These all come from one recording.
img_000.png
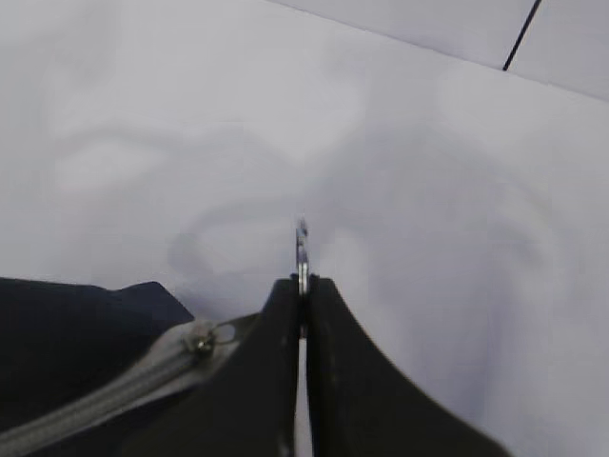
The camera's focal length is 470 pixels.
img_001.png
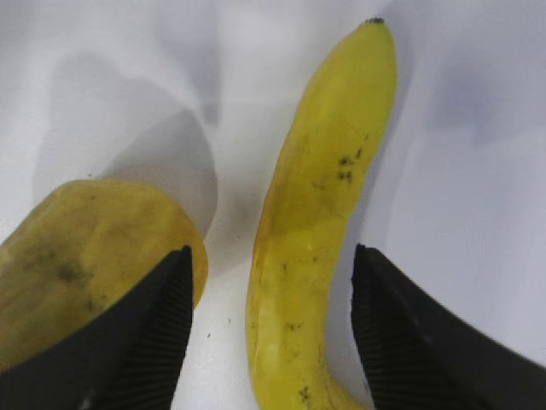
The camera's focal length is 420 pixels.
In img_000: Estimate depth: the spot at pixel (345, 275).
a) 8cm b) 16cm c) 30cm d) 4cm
c) 30cm
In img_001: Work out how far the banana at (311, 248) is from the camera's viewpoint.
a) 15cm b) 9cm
a) 15cm
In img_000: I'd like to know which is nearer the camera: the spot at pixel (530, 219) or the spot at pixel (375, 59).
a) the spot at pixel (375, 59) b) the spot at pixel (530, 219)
b) the spot at pixel (530, 219)
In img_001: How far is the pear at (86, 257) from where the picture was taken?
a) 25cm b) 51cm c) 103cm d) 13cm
d) 13cm
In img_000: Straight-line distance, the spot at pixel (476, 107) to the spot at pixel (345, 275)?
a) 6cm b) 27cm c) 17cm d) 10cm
c) 17cm
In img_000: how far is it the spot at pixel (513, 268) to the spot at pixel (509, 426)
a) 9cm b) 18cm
a) 9cm
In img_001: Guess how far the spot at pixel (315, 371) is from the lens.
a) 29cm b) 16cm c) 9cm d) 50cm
b) 16cm
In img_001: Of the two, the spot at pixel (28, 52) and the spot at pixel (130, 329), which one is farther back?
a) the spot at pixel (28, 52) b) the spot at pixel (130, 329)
a) the spot at pixel (28, 52)
